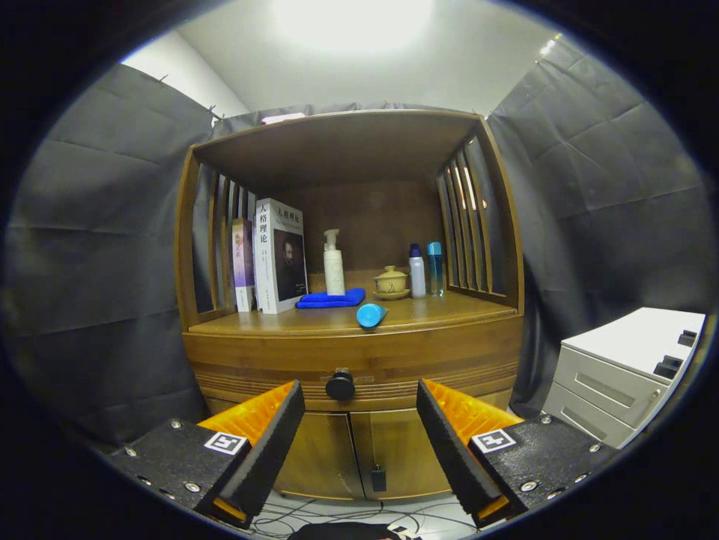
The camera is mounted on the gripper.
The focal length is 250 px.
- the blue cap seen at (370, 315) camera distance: 0.310 m
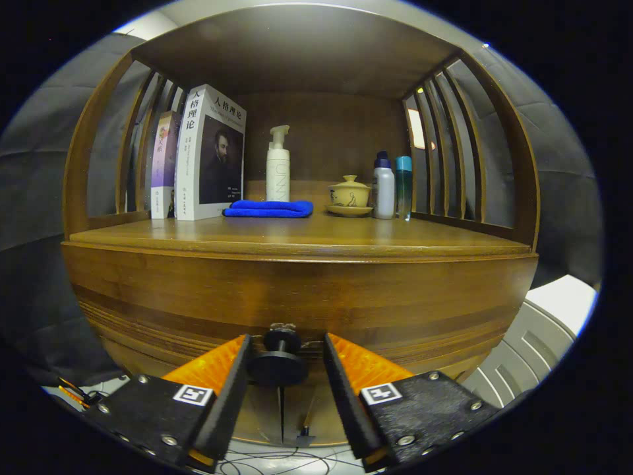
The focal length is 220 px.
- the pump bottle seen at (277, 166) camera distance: 0.370 m
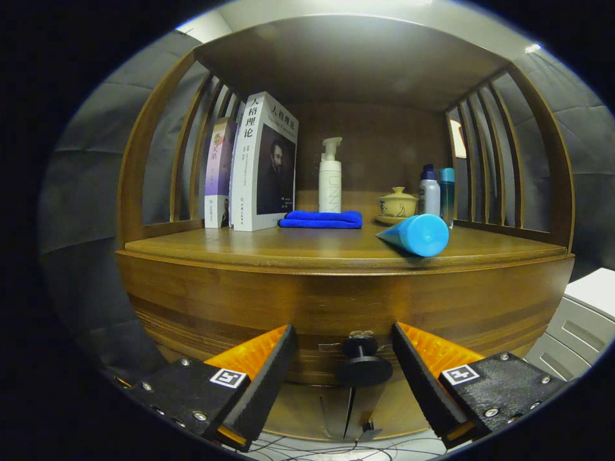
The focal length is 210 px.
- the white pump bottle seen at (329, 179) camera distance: 0.383 m
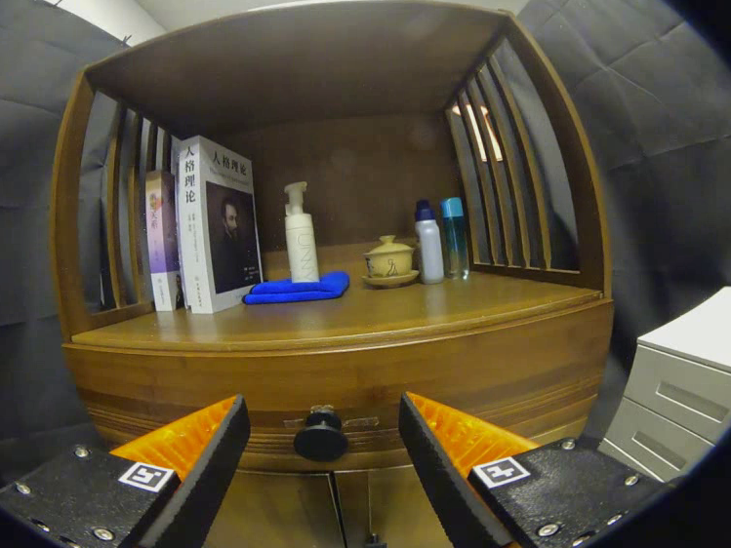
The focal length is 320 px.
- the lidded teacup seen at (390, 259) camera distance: 0.405 m
